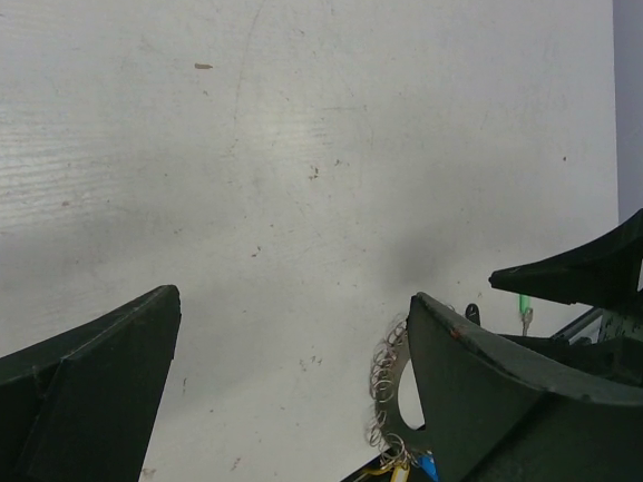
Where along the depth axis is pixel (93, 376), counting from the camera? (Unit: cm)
~8.9cm
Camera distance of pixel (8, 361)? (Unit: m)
~0.082m
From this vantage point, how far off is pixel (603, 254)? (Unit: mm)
~265mm
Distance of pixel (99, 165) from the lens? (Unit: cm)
~25.0cm
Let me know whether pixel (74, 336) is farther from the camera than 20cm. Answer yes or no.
no
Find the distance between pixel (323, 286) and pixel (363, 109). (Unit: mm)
~155mm
